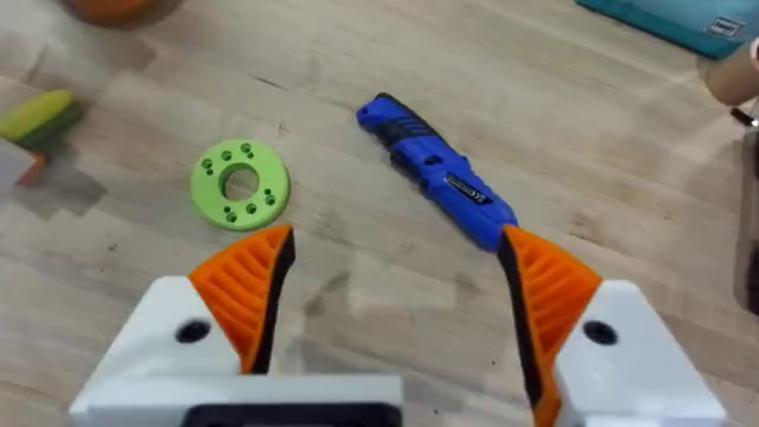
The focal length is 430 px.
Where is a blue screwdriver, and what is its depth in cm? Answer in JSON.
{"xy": [437, 173], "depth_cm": 41.1}
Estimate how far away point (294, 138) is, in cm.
44.5
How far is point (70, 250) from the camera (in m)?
0.40
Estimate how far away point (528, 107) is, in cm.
48.3
